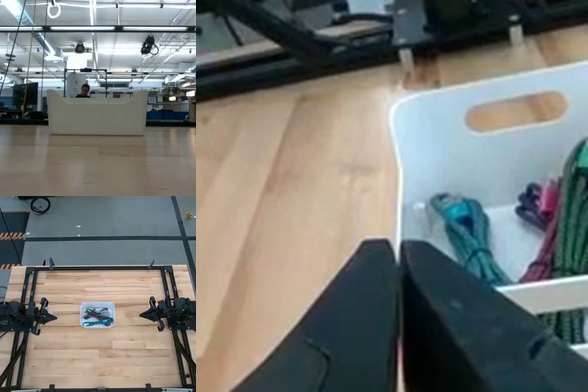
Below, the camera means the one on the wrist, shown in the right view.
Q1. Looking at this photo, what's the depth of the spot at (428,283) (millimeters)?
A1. ~90 millimeters

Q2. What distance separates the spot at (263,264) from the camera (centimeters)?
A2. ~45 centimeters

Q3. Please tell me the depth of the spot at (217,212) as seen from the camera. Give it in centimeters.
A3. ~53 centimeters

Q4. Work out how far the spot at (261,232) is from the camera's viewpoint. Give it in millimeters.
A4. ~487 millimeters

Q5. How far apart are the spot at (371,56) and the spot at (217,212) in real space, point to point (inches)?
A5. ~11 inches

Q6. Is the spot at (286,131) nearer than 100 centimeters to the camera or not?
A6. Yes

